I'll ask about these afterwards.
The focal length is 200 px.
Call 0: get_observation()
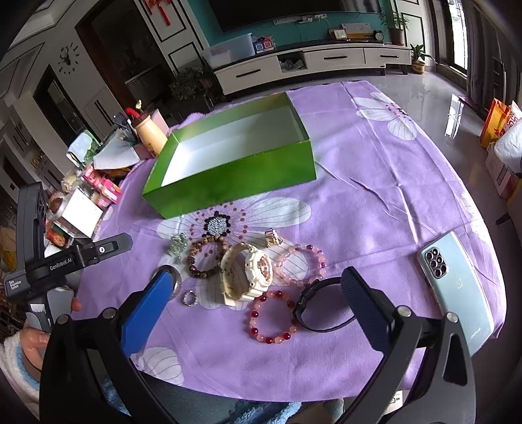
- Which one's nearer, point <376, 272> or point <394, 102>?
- Point <376, 272> is in front.
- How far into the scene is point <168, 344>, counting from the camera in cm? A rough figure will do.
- That's 20 centimetres.
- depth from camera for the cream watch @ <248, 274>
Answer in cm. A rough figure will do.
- Around 20 centimetres.
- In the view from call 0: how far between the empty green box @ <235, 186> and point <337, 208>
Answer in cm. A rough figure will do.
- Somewhere around 15 centimetres.
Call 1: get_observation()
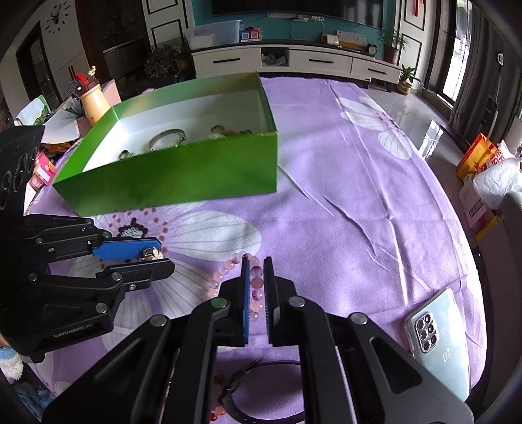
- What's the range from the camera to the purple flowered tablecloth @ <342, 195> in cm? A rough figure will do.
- The camera is 20 centimetres from the purple flowered tablecloth @ <342, 195>.
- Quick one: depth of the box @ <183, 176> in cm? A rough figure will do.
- The camera is 17 centimetres from the box @ <183, 176>.
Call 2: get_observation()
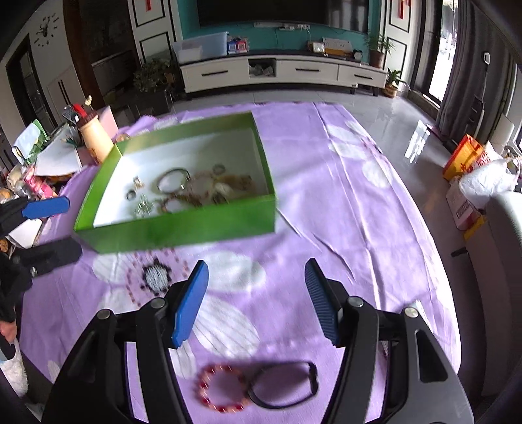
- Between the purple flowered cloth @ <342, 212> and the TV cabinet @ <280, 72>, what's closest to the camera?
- Closer: the purple flowered cloth
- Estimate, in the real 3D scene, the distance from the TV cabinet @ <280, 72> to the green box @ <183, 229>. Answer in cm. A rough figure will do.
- About 181 centimetres, straight-line.
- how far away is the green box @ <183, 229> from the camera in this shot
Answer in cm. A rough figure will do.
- It's 22 centimetres away.
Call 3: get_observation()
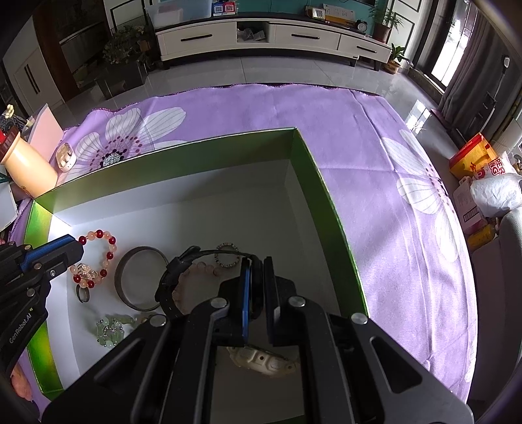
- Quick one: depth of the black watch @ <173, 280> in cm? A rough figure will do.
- Somewhere near 12 centimetres.
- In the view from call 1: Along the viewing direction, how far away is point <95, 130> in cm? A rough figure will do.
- Estimated at 23 centimetres.
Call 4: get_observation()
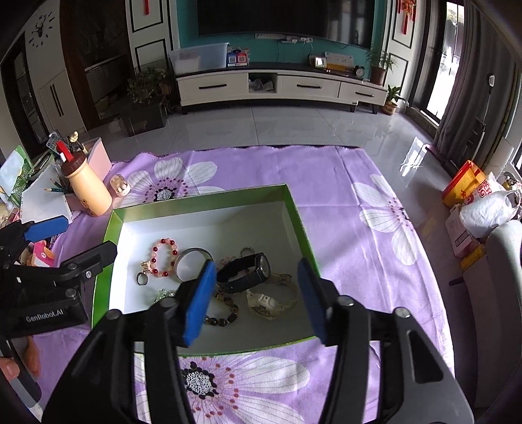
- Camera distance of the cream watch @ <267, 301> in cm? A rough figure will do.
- It's 21 centimetres away.
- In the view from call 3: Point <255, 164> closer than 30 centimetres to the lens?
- Yep
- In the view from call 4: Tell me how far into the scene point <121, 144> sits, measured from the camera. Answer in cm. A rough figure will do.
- 138 centimetres from the camera.
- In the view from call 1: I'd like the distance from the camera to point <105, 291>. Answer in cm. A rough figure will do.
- Roughly 8 centimetres from the viewpoint.
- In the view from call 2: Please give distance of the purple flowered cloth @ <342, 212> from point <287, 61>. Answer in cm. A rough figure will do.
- I'd say 174 centimetres.
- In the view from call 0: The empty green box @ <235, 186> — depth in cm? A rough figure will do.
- About 29 centimetres from the camera.
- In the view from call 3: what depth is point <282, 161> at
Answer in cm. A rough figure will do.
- Approximately 17 centimetres.
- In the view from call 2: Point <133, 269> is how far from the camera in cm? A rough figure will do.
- It's 23 centimetres away.
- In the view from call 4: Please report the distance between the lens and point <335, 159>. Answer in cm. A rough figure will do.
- I'd estimate 45 centimetres.
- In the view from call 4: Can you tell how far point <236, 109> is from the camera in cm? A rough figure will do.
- Approximately 163 centimetres.
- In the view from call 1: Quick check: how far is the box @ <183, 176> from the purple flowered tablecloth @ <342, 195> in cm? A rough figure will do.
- I get 16 centimetres.
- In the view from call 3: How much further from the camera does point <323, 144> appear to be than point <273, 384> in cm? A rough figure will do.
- Close to 12 centimetres.
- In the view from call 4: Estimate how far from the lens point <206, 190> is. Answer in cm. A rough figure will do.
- Its depth is about 38 centimetres.
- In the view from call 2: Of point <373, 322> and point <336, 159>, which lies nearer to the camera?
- That would be point <373, 322>.
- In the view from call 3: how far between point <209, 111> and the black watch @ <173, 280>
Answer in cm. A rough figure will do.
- My estimate is 24 centimetres.
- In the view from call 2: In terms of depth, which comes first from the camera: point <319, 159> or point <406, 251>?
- Point <406, 251>, I think.
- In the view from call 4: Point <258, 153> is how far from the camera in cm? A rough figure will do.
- 46 centimetres.
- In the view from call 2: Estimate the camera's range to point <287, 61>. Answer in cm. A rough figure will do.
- I'd estimate 139 centimetres.
